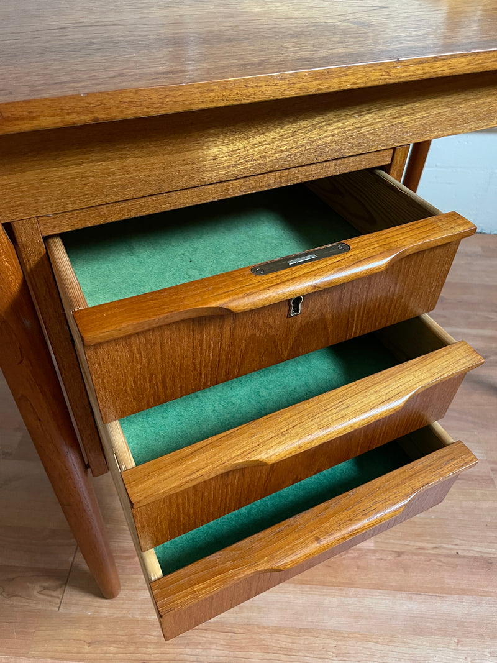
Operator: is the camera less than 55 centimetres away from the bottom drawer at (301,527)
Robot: no
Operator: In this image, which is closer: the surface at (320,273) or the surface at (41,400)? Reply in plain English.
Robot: Closer: the surface at (320,273)
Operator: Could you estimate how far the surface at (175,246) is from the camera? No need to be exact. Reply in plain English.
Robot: Approximately 91 centimetres.
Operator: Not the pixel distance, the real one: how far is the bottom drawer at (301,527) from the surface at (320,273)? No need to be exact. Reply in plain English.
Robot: Roughly 25 centimetres in a straight line.
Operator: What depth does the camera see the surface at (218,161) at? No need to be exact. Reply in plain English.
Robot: 74 centimetres, roughly.
